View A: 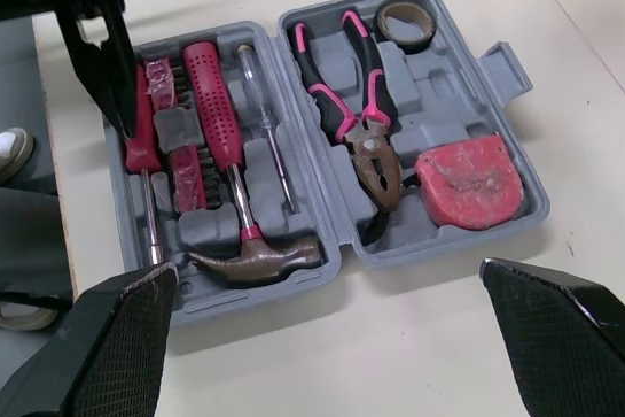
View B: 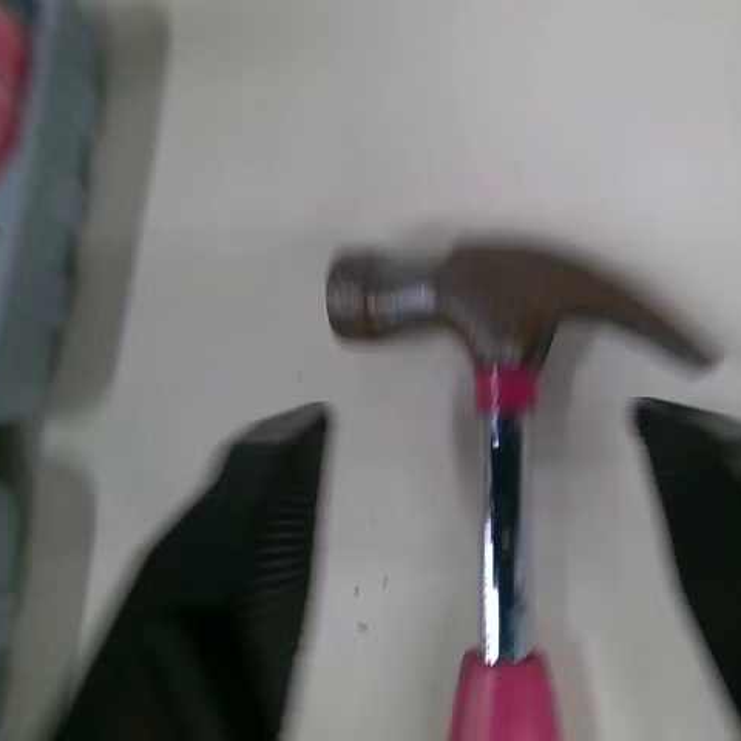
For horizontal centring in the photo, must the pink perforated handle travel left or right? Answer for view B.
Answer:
Left.
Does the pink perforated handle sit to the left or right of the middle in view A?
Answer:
Left.
